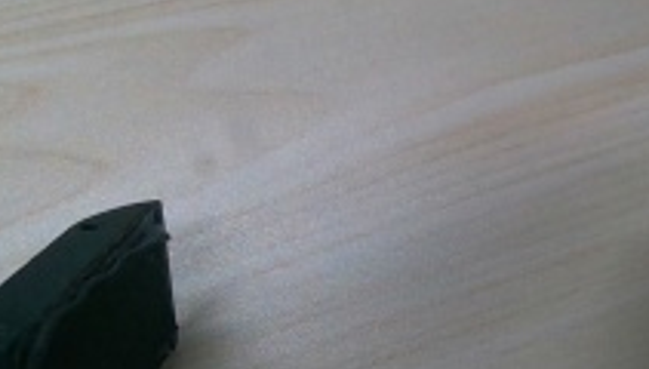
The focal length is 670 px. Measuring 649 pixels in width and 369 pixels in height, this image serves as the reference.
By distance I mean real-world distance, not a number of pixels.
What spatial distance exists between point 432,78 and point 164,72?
5.4 centimetres

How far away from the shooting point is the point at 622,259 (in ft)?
0.37

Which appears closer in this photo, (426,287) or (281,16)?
(426,287)

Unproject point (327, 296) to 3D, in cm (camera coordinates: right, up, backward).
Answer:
(0.1, -1.9, -11.5)

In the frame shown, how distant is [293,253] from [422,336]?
1.06 inches

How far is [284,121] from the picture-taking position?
13.2cm

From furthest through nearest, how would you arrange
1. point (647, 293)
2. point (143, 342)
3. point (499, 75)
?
point (499, 75) → point (647, 293) → point (143, 342)

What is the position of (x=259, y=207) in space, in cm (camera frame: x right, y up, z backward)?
(-1.2, -0.4, -12.3)

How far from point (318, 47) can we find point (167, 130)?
3.5cm

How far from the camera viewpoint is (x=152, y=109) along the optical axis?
5.31 inches

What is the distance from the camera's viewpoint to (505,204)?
120 mm

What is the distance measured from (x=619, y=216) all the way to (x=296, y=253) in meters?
0.06

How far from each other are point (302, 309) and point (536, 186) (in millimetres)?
49

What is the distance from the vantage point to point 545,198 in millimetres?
120

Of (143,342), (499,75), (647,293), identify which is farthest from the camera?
(499,75)

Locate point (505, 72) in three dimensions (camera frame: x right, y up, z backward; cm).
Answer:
(3.7, 2.3, -13.3)

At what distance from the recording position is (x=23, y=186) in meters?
0.13

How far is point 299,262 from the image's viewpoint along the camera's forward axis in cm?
11.8

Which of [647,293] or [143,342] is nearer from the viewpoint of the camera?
[143,342]

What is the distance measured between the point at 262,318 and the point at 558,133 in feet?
0.21

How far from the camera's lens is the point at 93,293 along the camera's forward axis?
2.94 inches

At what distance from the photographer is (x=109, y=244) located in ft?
0.27

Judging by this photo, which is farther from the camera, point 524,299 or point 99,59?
point 99,59
